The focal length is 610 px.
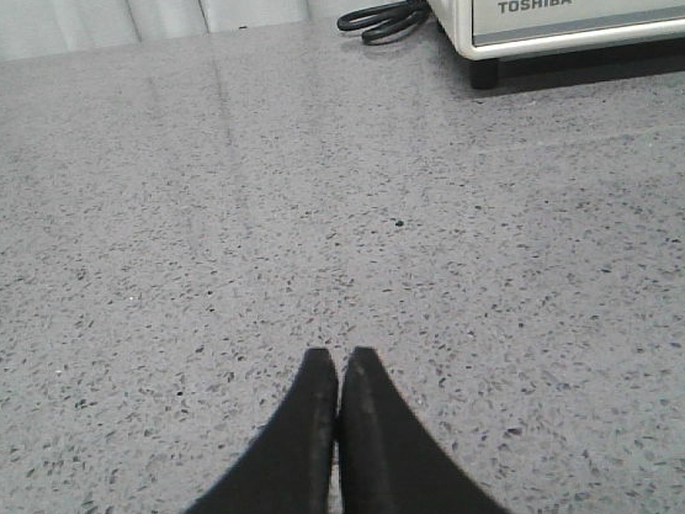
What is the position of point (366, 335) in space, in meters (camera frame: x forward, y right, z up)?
(0.212, 0.008, -0.027)

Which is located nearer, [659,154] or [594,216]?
[594,216]

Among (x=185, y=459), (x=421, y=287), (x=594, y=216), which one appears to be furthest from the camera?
(x=594, y=216)

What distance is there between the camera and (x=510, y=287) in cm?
22.3

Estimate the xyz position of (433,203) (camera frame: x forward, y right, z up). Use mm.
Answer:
(278, 42, 24)

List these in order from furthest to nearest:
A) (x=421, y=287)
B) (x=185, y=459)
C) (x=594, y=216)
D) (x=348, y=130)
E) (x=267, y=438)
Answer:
(x=348, y=130) > (x=594, y=216) > (x=421, y=287) > (x=185, y=459) > (x=267, y=438)

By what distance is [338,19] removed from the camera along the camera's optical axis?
59.5 cm

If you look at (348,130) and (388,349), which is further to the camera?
(348,130)

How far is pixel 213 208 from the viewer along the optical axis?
30.3 centimetres

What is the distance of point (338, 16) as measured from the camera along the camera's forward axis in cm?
60.0

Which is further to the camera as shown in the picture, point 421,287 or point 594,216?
point 594,216

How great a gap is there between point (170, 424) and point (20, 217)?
0.19 meters

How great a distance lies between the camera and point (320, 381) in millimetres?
97

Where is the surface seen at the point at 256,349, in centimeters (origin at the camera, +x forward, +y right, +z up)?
(21.4, -3.0, -3.2)

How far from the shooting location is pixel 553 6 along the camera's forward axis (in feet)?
1.11

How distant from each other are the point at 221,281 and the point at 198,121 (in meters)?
0.20

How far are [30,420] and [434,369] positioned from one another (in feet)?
0.43

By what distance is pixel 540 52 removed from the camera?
33.7 centimetres

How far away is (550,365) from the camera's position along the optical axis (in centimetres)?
19.0

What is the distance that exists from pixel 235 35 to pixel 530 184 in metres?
0.41

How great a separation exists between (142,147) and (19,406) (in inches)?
8.38

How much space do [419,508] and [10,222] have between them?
31.5 centimetres

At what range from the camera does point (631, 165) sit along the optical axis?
0.28 m
